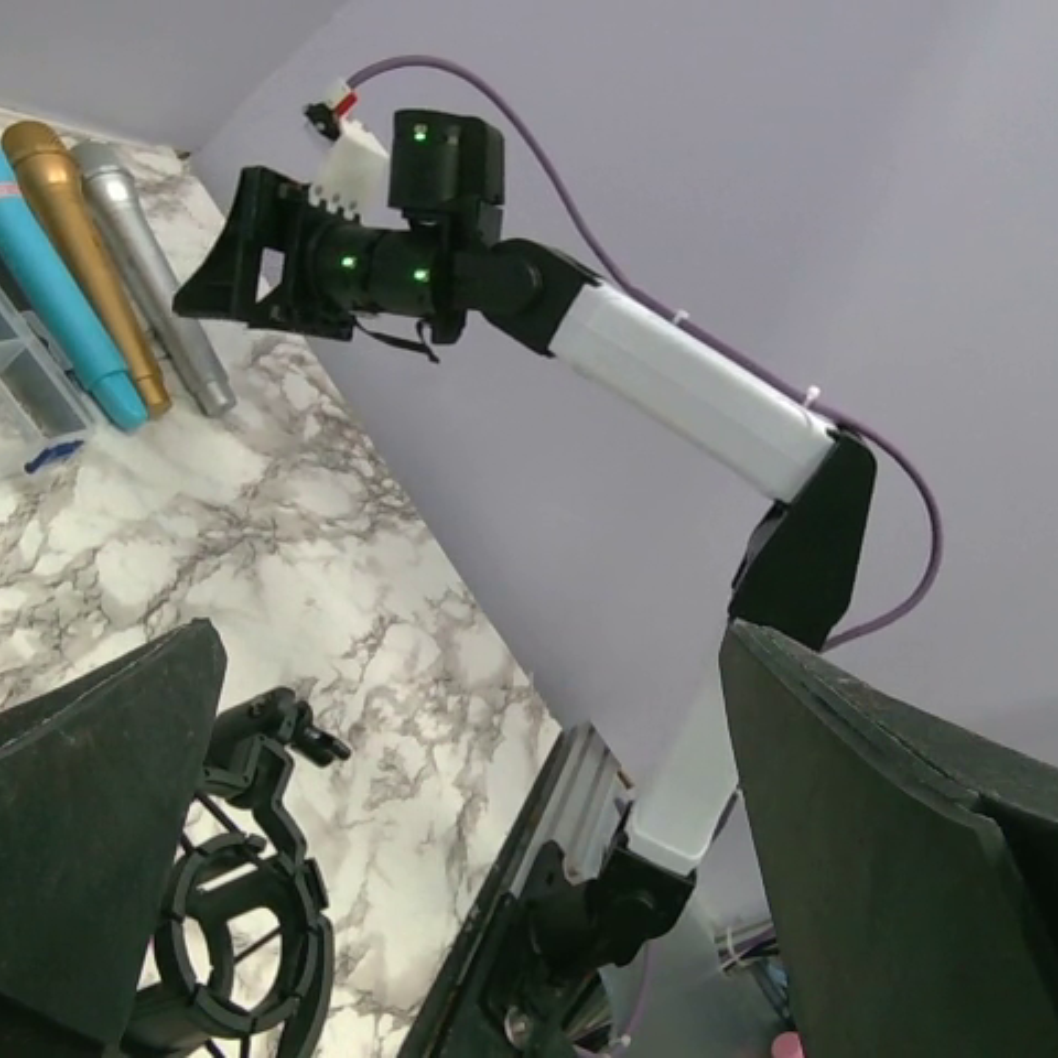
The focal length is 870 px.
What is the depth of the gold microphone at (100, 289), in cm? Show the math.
Actual size ≈ 23.8 cm
Edges: (24, 122), (157, 415)
Size in pixels = √((157 − 24)² + (415 − 122)²) = 322 px
Distance = focal length × actual size / size in pixels = 870 × 23.8 / 322 = 64.3 cm
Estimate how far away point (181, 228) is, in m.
0.805
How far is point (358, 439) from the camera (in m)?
0.872
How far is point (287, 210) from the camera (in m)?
0.575
